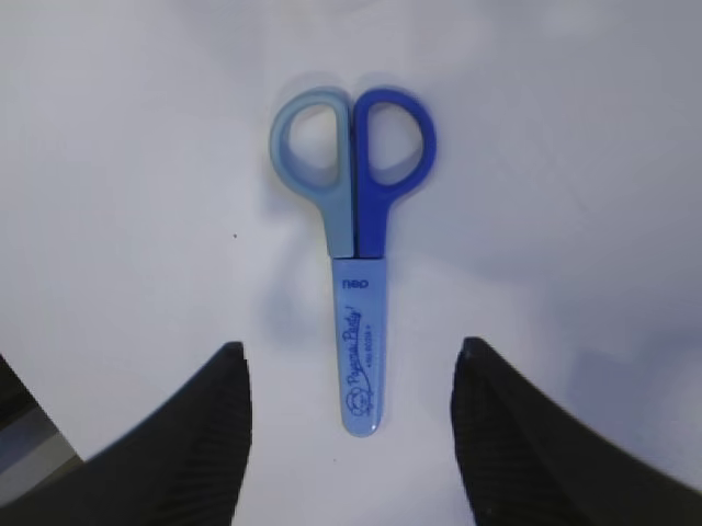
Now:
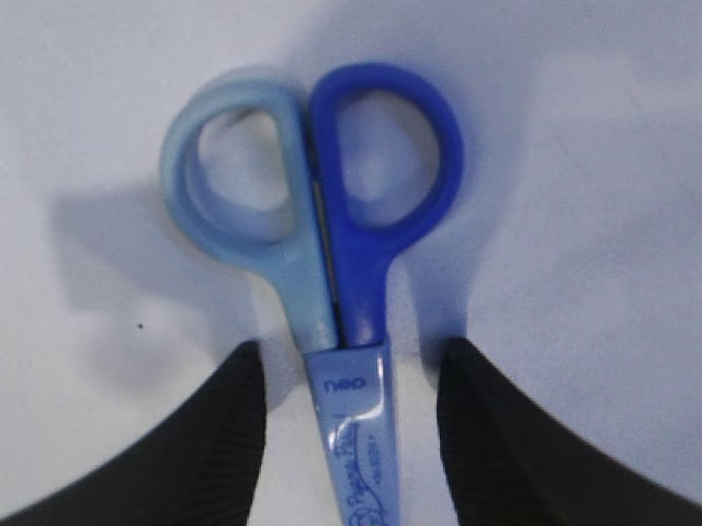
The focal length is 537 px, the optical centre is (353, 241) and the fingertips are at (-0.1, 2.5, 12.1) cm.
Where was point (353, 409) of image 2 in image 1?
[359, 303]
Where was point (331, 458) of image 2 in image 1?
[340, 342]
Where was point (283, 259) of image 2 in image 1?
[329, 195]
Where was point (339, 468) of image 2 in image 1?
[344, 350]
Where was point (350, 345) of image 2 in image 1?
[361, 256]
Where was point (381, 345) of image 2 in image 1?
[380, 259]
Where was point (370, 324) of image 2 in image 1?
[374, 244]
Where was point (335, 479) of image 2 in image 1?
[340, 360]
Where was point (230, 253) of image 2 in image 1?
[301, 187]
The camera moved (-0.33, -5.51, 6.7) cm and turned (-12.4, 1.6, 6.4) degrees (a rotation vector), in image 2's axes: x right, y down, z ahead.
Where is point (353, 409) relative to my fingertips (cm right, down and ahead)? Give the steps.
In image 1: (359, 303)
Lens distortion: small
Corrected for the turn = (359, 303) rotated by (12.4, -1.6, -6.4) degrees = (344, 186)
Disparity in y = 186 - 409 = -223 px
Pixels from centre = 186 - 241 = -55 px
Depth = (focal length * move down - pixels from centre * move ahead) / disparity = (537 * (-5.51) - (-55) * 6.7) / (-223) = (-2958.87 - (-368.5)) / (-223) = -2590.37 / (-223) = 11.6 cm
Right of the camera = (x - centre x) * depth / focal length = (353 - 353) * 11.6 / 537 = 0.0 cm
Down from the camera = (y - centre y) * depth / focal length = (409 - 241) * 11.6 / 537 = 3.6 cm
Offset = (right, down, depth) - fingertips = (0.0, 3.6, 11.6) - (-0.1, 2.5, 12.1) = (0.1, 1.1, -0.5) cm
Between the fingers? yes
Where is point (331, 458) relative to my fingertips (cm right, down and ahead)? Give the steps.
In image 1: (340, 342)
Lens distortion: small
Corrected for the turn = (340, 342) rotated by (12.4, -1.6, -6.4) degrees = (330, 227)
Disparity in y = 227 - 458 = -231 px
Pixels from centre = 227 - 241 = -14 px
Depth = (focal length * move down - pixels from centre * move ahead) / disparity = (537 * (-5.51) - (-14) * 6.7) / (-231) = (-2958.87 - (-93.8)) / (-231) = -2865.07 / (-231) = 12.4 cm
Right of the camera = (x - centre x) * depth / focal length = (331 - 353) * 12.4 / 537 = -0.5 cm
Down from the camera = (y - centre y) * depth / focal length = (458 - 241) * 12.4 / 537 = 5.0 cm
Offset = (right, down, depth) - fingertips = (-0.5, 5.0, 12.4) - (-0.1, 2.5, 12.1) = (-0.4, 2.5, 0.3) cm
Between the fingers? no
